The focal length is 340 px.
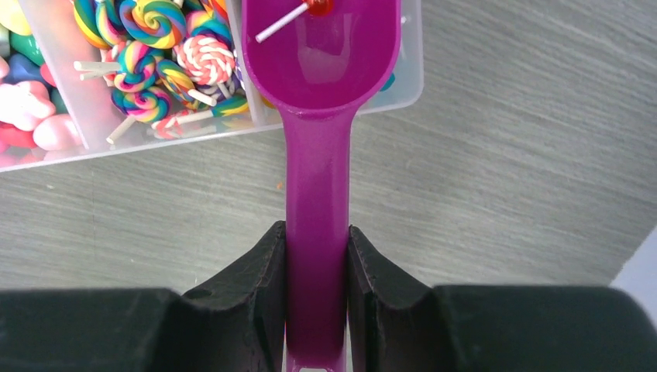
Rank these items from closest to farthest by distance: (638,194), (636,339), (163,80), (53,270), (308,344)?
(636,339) < (308,344) < (163,80) < (53,270) < (638,194)

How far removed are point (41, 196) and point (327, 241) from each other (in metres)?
0.191

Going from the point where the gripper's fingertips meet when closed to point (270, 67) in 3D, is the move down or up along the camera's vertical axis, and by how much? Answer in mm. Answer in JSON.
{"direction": "up", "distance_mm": 59}

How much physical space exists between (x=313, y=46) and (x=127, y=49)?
0.086 metres

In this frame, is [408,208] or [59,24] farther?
[408,208]

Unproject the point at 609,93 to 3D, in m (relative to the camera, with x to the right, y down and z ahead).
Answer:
(0.182, -0.062, 0.212)

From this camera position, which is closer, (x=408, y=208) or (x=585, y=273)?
(x=408, y=208)

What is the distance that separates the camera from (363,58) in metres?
0.115

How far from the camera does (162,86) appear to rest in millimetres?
164

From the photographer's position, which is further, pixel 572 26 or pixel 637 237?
pixel 637 237

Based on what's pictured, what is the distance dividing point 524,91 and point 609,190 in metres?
0.109

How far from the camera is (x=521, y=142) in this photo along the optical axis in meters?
0.218

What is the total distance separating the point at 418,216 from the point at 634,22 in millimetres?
170

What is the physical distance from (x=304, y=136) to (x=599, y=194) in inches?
9.61

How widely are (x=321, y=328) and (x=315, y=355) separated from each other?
0.035 feet

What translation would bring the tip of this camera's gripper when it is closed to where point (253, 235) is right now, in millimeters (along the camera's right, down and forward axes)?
(-44, 12, 75)

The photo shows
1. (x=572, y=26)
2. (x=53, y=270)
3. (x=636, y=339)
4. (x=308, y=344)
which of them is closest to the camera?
(x=636, y=339)

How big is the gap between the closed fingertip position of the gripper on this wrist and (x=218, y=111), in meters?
0.077

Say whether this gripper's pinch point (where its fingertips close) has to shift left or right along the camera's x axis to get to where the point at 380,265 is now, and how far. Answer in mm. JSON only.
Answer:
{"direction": "right", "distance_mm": 19}

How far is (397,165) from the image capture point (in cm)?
21.6

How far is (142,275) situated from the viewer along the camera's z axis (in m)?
0.227

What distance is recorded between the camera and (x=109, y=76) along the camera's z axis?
0.506ft

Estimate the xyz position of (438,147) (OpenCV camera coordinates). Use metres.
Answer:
(0.073, -0.027, 0.214)

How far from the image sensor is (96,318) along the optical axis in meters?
0.032

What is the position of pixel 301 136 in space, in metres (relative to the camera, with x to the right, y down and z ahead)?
(-0.008, -0.018, 0.111)

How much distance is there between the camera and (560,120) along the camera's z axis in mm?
215

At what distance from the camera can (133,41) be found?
5.76 inches
